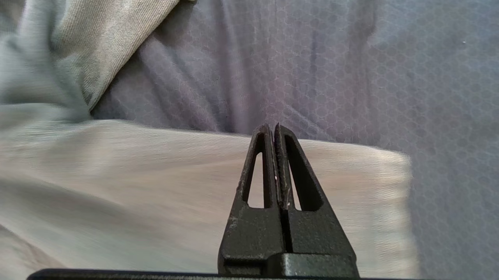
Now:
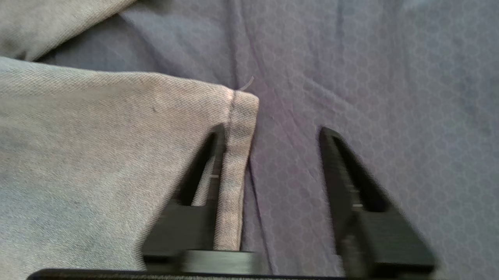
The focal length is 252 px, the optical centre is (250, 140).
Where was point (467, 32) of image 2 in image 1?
[418, 68]
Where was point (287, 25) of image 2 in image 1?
[269, 59]
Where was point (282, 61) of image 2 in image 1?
[265, 90]
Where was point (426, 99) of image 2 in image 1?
[385, 123]
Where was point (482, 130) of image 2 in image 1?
[428, 150]
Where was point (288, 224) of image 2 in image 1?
hidden
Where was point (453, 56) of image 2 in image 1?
[407, 87]
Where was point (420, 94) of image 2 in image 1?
[380, 119]
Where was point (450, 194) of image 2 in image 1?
[402, 202]
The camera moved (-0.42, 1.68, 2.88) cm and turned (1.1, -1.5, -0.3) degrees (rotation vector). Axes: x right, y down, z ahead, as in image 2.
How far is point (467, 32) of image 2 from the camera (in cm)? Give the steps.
Same point in image 1: (418, 68)
Lens distortion: small
Corrected for the turn = (418, 68) rotated by (-1.1, 1.5, 0.3) degrees = (427, 73)
Disparity in y = 73 - 32 = 41 px
Pixels from centre = 73 - 140 = -67 px
Depth = (focal length * move down - pixels from centre * move ahead) / disparity = (252 * 1.68 - (-67) * 2.88) / 41 = (423.36 - (-192.96)) / 41 = 616.32 / 41 = 15.0 cm
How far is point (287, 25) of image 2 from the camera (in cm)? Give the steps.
Same point in image 1: (269, 59)
Lens distortion: small
Corrected for the turn = (269, 59) rotated by (-1.1, 1.5, 0.3) degrees = (276, 64)
Disparity in y = 64 - 25 = 39 px
Pixels from centre = 64 - 140 = -76 px
Depth = (focal length * move down - pixels from centre * move ahead) / disparity = (252 * 1.68 - (-76) * 2.88) / 39 = (423.36 - (-218.88)) / 39 = 642.24 / 39 = 16.5 cm
